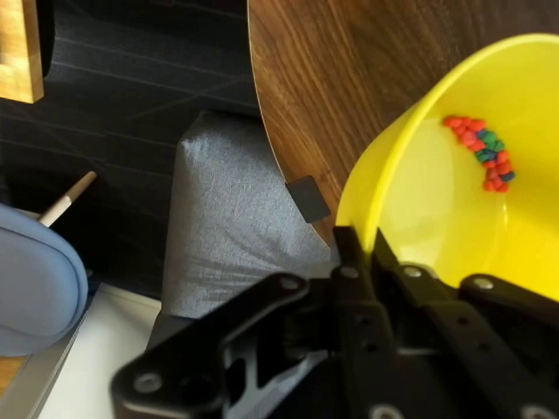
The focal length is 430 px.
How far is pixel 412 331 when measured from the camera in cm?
11.8

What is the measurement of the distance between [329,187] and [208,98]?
1118 mm

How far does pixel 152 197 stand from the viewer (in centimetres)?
166.9

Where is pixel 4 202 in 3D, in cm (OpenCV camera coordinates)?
(-111.2, -3.0, 172.8)

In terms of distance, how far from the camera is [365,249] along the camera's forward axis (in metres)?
0.149

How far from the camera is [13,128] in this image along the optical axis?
5.031 feet

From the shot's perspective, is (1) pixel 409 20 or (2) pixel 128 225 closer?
(1) pixel 409 20

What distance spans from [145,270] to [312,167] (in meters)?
1.644

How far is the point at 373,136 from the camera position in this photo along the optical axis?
0.387 meters

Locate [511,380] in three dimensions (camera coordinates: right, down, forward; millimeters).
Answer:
(42, 31, 77)

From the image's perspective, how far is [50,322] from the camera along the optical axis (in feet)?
5.305

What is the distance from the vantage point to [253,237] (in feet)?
4.064

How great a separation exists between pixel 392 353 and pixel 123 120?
155.3 centimetres

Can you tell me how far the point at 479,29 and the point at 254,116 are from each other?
3.836 ft

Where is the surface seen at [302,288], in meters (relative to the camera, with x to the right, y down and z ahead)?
(0.007, 0.023, 0.124)

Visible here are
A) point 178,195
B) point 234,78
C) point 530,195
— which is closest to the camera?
point 530,195

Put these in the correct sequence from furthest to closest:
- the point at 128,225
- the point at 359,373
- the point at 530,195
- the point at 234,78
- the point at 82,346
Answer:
the point at 82,346 → the point at 128,225 → the point at 234,78 → the point at 530,195 → the point at 359,373

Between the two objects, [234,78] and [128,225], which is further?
[128,225]

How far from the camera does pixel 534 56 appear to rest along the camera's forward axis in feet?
0.576

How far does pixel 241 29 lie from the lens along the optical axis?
1325 millimetres

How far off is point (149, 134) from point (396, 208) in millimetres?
1417

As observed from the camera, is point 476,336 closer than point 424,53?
Yes

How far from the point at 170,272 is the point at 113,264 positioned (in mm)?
630
